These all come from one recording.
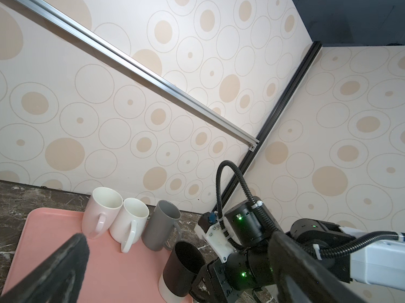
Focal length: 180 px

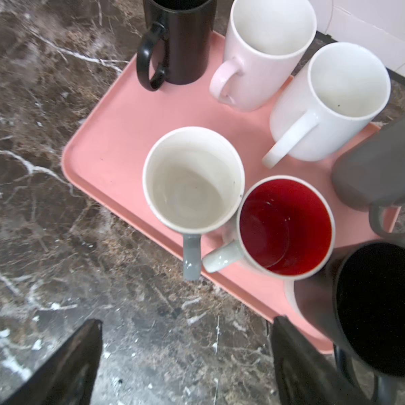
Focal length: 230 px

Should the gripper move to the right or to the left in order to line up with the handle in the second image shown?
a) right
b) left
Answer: a
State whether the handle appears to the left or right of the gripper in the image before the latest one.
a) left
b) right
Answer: a
